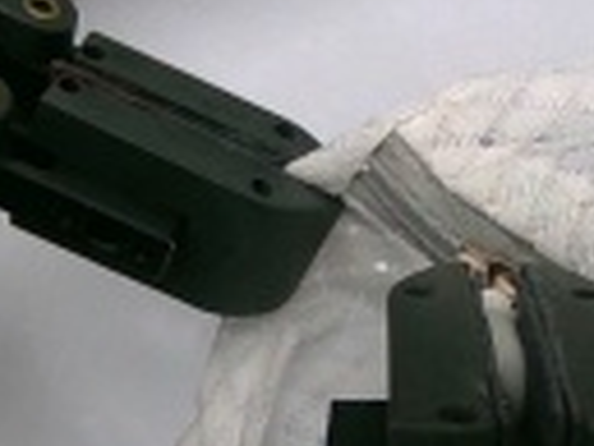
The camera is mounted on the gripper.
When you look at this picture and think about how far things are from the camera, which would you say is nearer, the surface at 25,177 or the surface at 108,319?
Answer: Of the surface at 25,177 and the surface at 108,319, the one in front from the camera's view is the surface at 25,177.
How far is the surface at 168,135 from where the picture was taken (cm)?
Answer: In this image, the depth of the surface at 168,135 is roughly 13.6 centimeters.
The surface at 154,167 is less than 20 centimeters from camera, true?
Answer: yes
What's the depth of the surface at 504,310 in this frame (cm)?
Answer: The surface at 504,310 has a depth from the camera of 10.4 centimeters.
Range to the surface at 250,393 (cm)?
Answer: Judging by eye, the surface at 250,393 is 14.1 centimeters from the camera.
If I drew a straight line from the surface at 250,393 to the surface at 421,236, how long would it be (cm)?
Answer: Going straight from the surface at 250,393 to the surface at 421,236 covers 3.6 centimeters.
